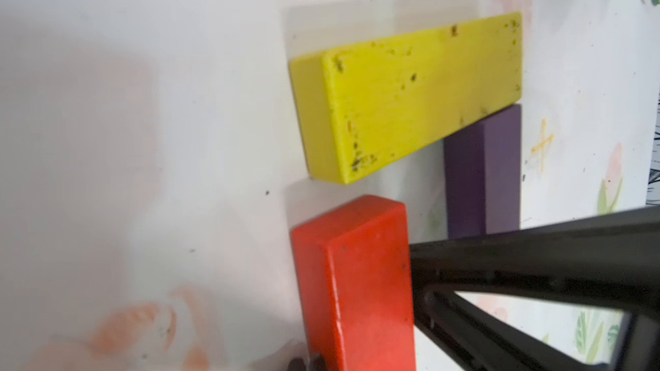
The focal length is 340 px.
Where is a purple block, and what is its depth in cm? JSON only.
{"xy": [481, 152], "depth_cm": 11.5}
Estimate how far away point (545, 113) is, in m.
0.174
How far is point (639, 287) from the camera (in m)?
0.072
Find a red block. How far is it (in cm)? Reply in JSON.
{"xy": [353, 244], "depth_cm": 8.3}
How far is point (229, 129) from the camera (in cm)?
7.6
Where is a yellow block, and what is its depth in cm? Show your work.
Location: (383, 95)
Endpoints: (403, 35), (424, 145)
Span in the image = sqrt((424 - 403)**2 + (145 - 35)**2) = 112 px
Physical span ~ 2.8 cm
Distance from the camera = focal length * physical span / span in the image = 340 * 2.8 / 112 = 8.5 cm
